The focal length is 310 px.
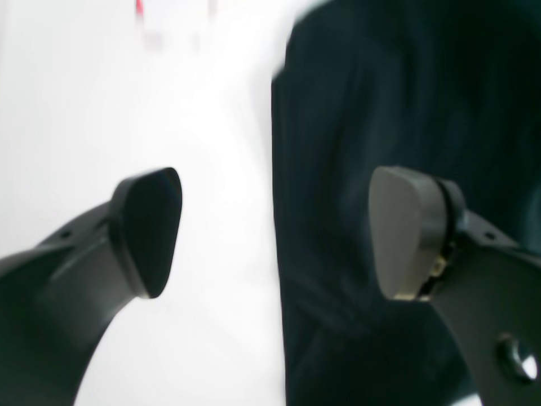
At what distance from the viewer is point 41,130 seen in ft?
1.02

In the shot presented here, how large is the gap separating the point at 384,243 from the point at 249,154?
8.50 inches

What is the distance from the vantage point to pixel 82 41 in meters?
0.32

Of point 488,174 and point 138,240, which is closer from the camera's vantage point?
point 138,240

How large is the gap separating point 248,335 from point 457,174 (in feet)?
0.78

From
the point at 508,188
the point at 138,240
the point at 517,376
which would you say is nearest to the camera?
the point at 517,376

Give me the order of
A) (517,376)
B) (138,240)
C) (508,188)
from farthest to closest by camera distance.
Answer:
(508,188), (138,240), (517,376)

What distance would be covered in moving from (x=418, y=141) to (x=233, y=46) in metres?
0.20

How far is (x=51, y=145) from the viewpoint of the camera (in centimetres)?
30.9

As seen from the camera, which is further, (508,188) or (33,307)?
(508,188)

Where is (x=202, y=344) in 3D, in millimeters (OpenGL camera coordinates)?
(-60, -127, -275)

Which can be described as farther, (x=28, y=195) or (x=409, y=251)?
(x=28, y=195)

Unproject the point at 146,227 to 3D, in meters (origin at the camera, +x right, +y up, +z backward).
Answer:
(-0.034, -0.007, -0.086)

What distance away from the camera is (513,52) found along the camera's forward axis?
27.0 cm

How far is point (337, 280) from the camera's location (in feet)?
0.88

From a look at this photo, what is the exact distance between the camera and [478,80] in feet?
0.90

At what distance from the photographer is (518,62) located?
26.8cm

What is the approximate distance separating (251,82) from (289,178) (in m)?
0.10

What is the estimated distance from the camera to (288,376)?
26.1 cm

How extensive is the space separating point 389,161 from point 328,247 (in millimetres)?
97

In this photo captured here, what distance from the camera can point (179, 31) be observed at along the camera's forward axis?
0.31m

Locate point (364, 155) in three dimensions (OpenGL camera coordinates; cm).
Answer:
(8.8, 4.4, -28.1)

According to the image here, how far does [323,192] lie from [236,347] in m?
0.16
